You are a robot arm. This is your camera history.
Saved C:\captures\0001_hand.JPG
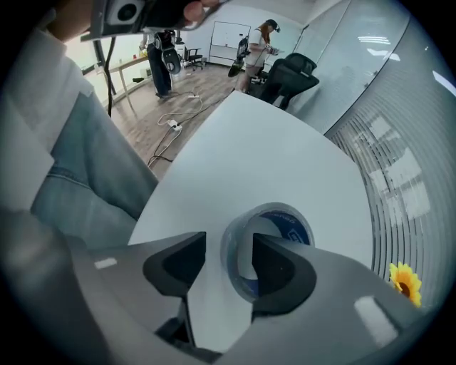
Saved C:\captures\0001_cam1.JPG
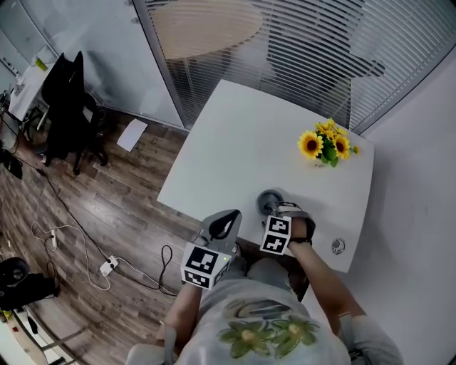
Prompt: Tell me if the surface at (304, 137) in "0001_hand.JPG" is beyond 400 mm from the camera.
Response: Nope

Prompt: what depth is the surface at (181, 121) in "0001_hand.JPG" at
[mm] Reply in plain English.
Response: The surface at (181, 121) in "0001_hand.JPG" is at a depth of 1250 mm.

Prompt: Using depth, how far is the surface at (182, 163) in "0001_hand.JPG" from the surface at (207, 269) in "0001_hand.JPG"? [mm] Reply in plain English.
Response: The real-world distance between the surface at (182, 163) in "0001_hand.JPG" and the surface at (207, 269) in "0001_hand.JPG" is approximately 143 mm.

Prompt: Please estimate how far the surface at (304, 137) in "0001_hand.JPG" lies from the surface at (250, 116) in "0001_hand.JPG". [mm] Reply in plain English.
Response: The surface at (250, 116) in "0001_hand.JPG" lies at a distance from the surface at (304, 137) in "0001_hand.JPG" of about 161 mm.

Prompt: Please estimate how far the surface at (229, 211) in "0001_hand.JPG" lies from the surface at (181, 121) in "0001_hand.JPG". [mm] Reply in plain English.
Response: The surface at (229, 211) in "0001_hand.JPG" and the surface at (181, 121) in "0001_hand.JPG" sit about 1526 mm from each other.

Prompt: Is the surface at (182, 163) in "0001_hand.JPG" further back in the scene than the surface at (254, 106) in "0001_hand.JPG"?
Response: Nope

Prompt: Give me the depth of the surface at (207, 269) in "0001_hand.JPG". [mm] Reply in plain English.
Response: Along the camera's viewing axis, the surface at (207, 269) in "0001_hand.JPG" is 104 mm out.

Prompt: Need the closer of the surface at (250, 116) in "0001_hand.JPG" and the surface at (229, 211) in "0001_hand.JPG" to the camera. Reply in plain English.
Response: Out of the surface at (250, 116) in "0001_hand.JPG" and the surface at (229, 211) in "0001_hand.JPG", closest to the camera is the surface at (229, 211) in "0001_hand.JPG".

